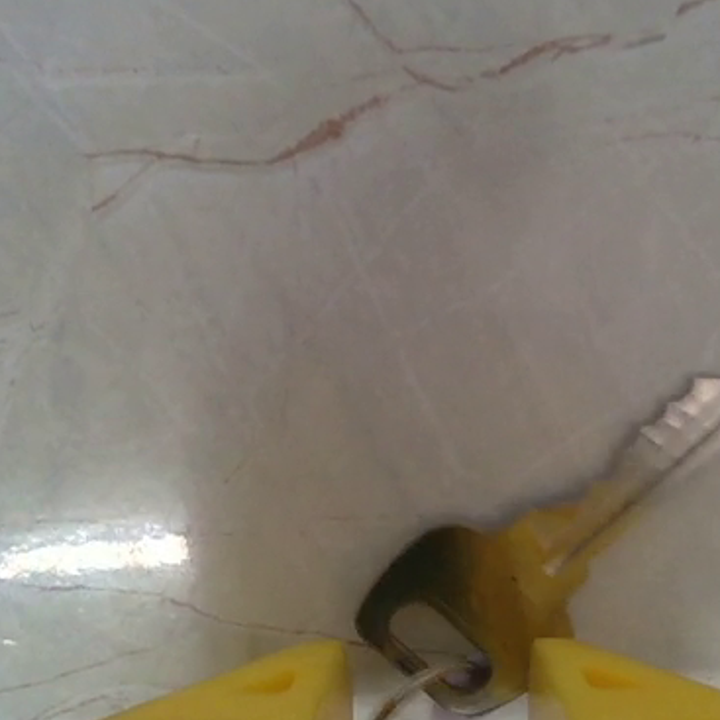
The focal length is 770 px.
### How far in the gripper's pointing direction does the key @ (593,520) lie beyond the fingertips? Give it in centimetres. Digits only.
0.7

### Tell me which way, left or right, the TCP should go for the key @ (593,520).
right

